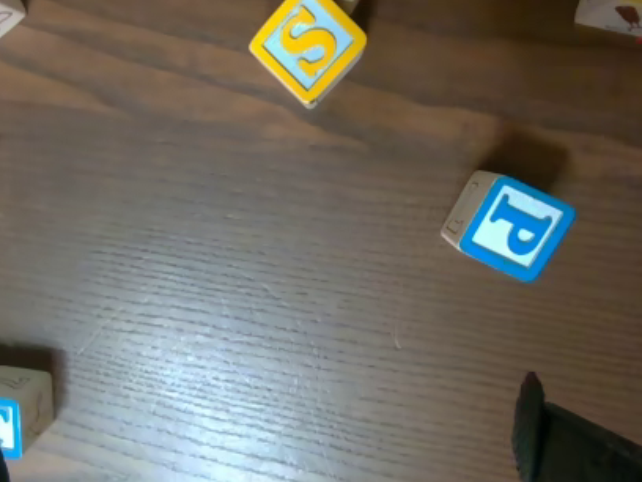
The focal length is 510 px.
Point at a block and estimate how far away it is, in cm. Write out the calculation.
Position in the image: (509, 222)
Edge pixels: (458, 200), (554, 248)
Size in pixels = √((554 − 458)² + (248 − 200)²) = 107 px
True size ≈ 3.7 cm
Distance = focal length × true size / size in pixels = 510 × 3.7 / 107 = 17.6 cm
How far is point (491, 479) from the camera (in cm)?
23.3
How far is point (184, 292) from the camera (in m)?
0.23
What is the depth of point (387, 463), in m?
0.24
